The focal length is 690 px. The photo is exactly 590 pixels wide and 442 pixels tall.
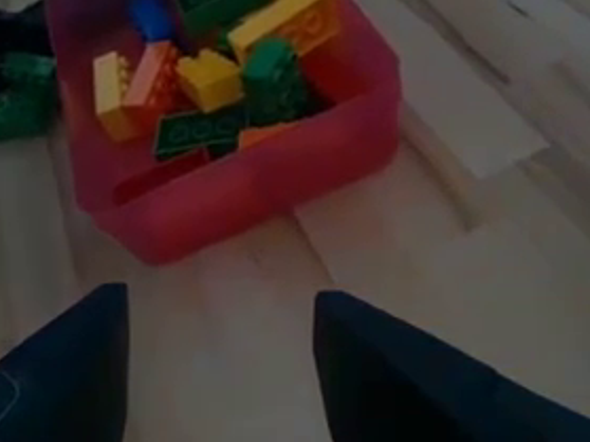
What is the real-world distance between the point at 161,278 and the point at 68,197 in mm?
111

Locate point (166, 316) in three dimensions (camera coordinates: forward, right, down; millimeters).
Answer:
(386, -73, 54)

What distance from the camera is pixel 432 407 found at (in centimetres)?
7.3

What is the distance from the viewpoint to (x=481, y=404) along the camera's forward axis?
7.3cm

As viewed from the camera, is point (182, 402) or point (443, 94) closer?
point (182, 402)

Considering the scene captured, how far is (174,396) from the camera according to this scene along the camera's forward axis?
35.6 cm

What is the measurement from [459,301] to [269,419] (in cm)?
10.7

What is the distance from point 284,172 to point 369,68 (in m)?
0.073

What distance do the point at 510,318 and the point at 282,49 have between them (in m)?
0.183

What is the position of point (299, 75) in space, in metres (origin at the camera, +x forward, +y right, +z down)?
(0.402, 0.001, -0.084)

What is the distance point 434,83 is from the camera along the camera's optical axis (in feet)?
1.432

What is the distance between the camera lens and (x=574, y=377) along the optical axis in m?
0.319

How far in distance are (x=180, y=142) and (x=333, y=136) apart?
10.6 centimetres

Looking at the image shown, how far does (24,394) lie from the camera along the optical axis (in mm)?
66

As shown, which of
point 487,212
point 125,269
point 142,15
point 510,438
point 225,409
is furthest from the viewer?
point 142,15

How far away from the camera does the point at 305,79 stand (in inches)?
16.17

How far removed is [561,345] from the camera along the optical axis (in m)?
0.328

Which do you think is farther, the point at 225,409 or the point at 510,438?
the point at 225,409

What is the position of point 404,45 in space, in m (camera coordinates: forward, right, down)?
(0.461, 0.069, -0.114)

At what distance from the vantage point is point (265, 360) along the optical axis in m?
0.355

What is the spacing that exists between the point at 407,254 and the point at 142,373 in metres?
0.153

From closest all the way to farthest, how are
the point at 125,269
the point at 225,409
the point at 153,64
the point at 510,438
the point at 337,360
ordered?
the point at 510,438 → the point at 337,360 → the point at 225,409 → the point at 125,269 → the point at 153,64
